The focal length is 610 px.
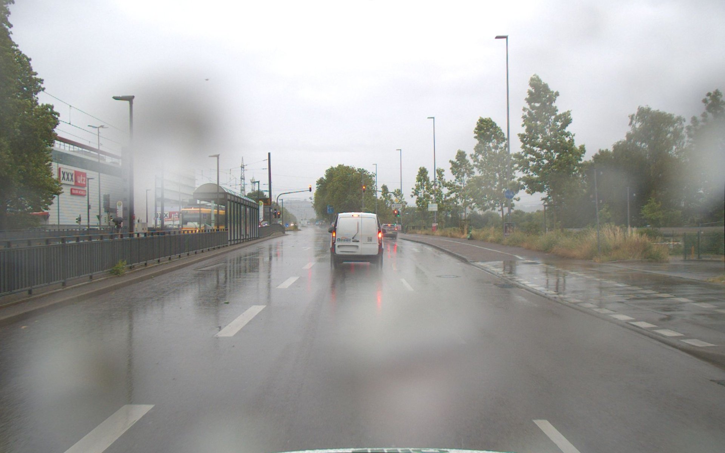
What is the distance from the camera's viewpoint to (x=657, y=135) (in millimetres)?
74439

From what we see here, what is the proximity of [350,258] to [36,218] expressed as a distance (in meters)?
64.2

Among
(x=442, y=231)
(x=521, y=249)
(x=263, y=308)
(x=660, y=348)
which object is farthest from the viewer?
(x=442, y=231)

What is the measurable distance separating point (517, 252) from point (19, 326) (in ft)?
71.2

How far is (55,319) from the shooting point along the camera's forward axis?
943 cm

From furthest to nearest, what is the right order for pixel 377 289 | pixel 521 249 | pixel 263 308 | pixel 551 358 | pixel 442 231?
pixel 442 231 → pixel 521 249 → pixel 377 289 → pixel 263 308 → pixel 551 358

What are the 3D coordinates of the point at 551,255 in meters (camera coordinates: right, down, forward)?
(7.52, 1.28, 25.03)

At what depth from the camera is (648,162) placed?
7138 centimetres

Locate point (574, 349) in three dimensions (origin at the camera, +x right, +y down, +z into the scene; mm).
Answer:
(2559, 1495, 7553)

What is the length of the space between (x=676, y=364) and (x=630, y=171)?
73.1 m

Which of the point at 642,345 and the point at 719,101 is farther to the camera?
the point at 719,101

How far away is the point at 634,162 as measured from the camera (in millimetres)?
72425

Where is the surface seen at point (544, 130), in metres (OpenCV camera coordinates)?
(8.91, -4.44, 30.89)

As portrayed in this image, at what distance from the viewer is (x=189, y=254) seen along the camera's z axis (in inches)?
922

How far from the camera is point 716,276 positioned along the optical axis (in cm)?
1488

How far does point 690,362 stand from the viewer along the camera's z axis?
6.93 metres

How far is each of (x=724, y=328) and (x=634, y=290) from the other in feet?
15.1

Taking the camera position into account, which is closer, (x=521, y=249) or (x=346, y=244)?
(x=346, y=244)

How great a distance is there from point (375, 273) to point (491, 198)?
25.0 metres

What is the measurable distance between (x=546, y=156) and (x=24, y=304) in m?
25.7

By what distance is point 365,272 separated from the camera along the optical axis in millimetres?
19274

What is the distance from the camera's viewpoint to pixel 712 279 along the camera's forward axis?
48.3ft

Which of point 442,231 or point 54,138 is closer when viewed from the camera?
point 54,138
